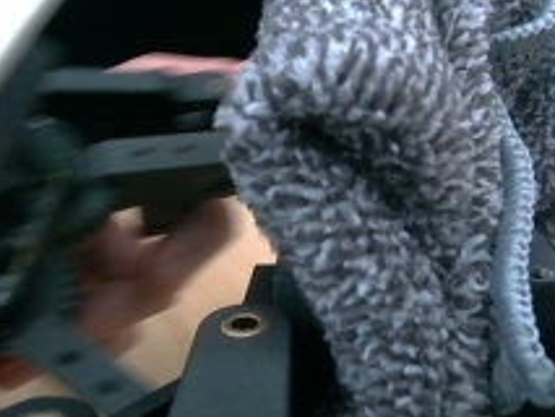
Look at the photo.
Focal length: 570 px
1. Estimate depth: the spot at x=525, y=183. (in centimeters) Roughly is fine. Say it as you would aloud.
eight centimetres
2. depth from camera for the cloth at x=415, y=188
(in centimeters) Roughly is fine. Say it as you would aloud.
seven centimetres
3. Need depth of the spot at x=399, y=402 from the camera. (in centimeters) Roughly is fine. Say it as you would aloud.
seven centimetres
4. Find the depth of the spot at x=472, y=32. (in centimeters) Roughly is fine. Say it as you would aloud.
eight centimetres
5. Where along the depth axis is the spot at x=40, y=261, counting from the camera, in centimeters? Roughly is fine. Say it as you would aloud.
thirteen centimetres
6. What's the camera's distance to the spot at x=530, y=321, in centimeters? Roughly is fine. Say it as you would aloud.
seven centimetres
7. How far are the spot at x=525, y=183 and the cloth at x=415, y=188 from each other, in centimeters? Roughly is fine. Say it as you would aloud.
two centimetres
